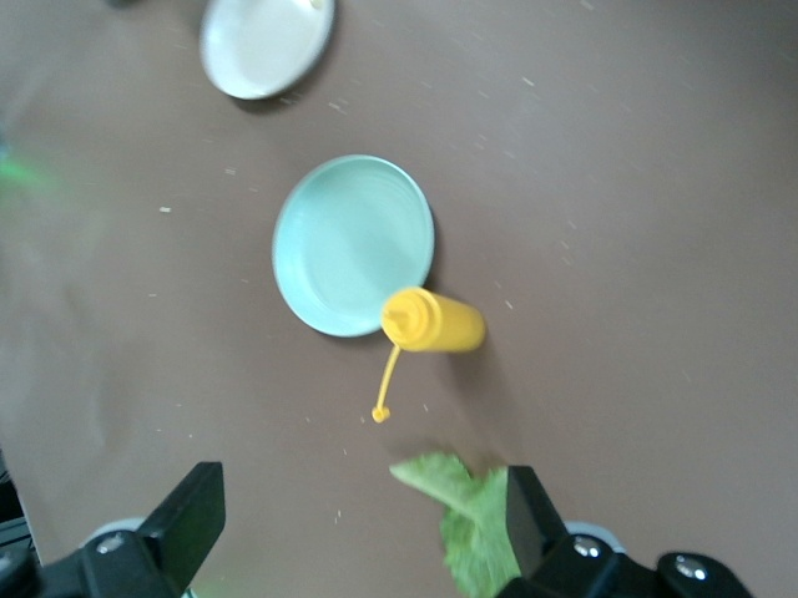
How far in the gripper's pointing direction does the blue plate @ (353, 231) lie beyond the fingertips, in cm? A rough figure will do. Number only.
40
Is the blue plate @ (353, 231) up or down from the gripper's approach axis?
up
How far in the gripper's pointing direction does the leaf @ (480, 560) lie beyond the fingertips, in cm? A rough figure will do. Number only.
26
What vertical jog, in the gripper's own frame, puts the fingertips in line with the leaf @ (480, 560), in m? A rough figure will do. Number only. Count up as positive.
-0.21
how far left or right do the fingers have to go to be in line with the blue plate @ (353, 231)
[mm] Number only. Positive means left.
+41
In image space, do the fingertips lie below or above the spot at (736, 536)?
above
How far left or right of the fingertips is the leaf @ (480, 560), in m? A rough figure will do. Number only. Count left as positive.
-0.09
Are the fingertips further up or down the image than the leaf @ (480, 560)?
up
